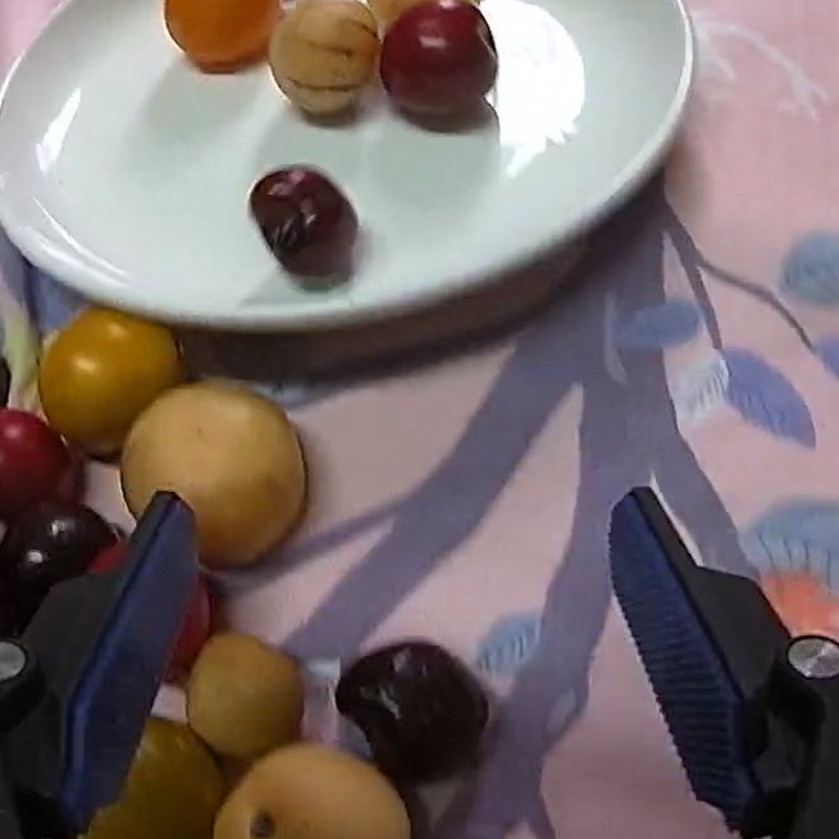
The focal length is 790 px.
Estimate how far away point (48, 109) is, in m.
0.282
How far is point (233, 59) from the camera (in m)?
0.292
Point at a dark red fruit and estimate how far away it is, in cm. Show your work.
Location: (436, 65)
Opposite edges: (380, 66), (496, 54)
Size in the image = √((496 − 380)² + (66 − 54)²) = 117 px
Real size ≈ 3.8 cm
Depth = focal length × real size / size in the image = 790 × 3.8 / 117 = 25.7 cm
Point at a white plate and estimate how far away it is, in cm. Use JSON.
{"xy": [123, 158], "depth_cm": 27.6}
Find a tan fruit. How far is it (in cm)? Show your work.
Location: (223, 447)
Opposite edges: (141, 415), (295, 523)
Size in the image = √((295 − 141)² + (523 − 415)²) = 188 px
Real size ≈ 4.6 cm
Depth = focal length × real size / size in the image = 790 × 4.6 / 188 = 19.3 cm
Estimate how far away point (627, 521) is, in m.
0.114
